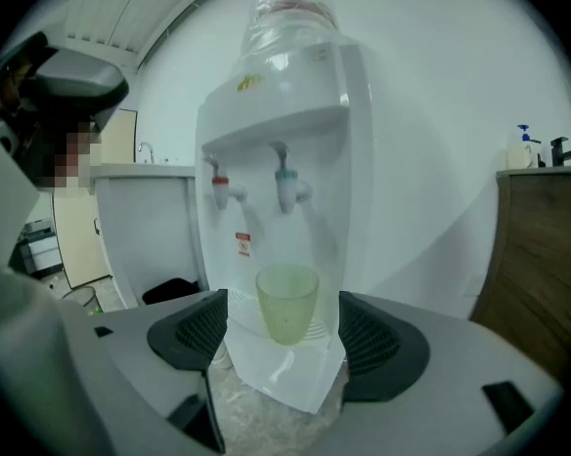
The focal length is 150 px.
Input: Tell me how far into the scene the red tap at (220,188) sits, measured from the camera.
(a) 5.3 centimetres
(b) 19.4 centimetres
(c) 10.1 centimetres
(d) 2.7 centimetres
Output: b
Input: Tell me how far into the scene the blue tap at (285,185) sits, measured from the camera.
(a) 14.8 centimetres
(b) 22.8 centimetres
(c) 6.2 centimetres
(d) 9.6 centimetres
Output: a
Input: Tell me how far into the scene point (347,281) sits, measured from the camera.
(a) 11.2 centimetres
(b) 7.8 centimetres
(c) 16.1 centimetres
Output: c
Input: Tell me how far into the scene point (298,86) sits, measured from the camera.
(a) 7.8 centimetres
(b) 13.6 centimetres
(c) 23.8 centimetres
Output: b
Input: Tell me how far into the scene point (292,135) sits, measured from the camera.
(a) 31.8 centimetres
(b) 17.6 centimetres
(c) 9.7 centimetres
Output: b
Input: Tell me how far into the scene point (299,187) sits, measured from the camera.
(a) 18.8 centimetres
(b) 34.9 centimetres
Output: a
